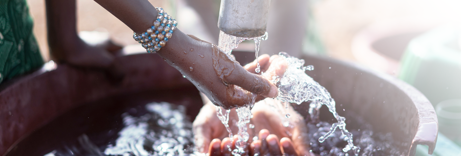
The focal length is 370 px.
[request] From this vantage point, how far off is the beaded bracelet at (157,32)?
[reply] 52.8 cm
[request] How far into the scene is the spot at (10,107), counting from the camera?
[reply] 67.9 cm
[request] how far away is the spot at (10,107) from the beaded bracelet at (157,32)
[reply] 35.1 cm
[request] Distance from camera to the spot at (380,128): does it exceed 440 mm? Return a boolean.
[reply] True
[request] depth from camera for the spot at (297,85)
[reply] 69.7 cm
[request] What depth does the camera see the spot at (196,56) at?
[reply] 55.6 cm
